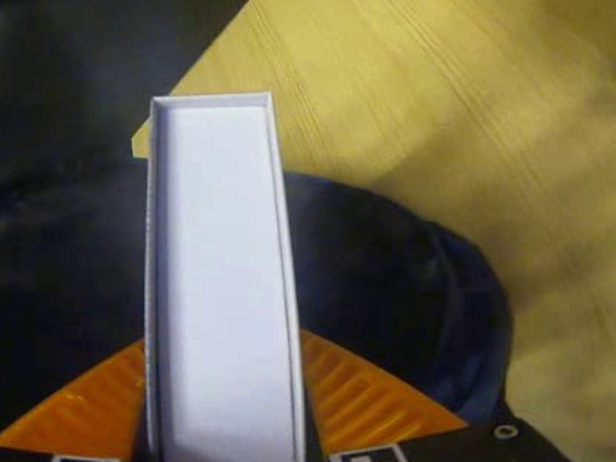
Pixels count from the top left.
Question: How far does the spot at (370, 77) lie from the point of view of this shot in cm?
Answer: 39.3 cm.

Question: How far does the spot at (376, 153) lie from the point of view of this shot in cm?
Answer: 38.8 cm.

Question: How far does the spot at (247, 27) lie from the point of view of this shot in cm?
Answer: 49.8 cm.

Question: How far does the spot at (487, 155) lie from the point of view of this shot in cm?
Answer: 32.5 cm.

